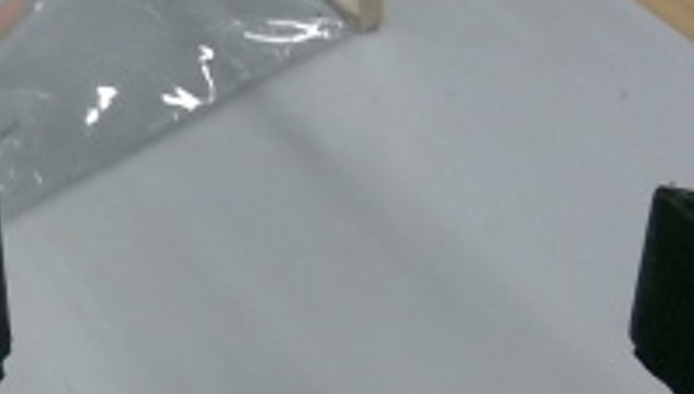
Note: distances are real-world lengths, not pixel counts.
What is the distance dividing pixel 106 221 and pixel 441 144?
133mm

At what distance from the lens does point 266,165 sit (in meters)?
0.291

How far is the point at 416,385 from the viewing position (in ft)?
0.837

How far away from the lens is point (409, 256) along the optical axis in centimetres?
28.0

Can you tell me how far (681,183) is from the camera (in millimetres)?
312

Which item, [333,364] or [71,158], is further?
[71,158]

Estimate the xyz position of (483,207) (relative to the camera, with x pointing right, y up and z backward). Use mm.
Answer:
(50, -4, -294)

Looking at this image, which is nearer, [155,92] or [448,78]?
[155,92]

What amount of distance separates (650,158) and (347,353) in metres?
0.150

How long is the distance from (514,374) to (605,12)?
0.182 metres

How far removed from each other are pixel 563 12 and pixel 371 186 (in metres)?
0.134

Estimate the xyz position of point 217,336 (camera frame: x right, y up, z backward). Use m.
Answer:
(-0.044, -0.047, -0.254)

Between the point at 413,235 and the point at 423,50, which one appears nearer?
the point at 413,235

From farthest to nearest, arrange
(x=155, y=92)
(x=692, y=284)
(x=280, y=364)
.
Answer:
(x=155, y=92) > (x=280, y=364) > (x=692, y=284)

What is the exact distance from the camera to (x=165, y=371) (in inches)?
9.65

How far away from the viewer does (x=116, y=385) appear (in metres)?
0.241

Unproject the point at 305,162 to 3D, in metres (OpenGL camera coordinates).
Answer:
(-0.017, 0.014, -0.294)

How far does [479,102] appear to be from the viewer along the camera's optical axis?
0.320m

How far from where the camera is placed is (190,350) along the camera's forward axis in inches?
9.84

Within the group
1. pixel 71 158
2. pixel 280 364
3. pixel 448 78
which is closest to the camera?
pixel 280 364

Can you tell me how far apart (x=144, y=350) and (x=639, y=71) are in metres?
0.237

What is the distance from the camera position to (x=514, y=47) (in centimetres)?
33.9

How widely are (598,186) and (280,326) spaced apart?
0.448 ft
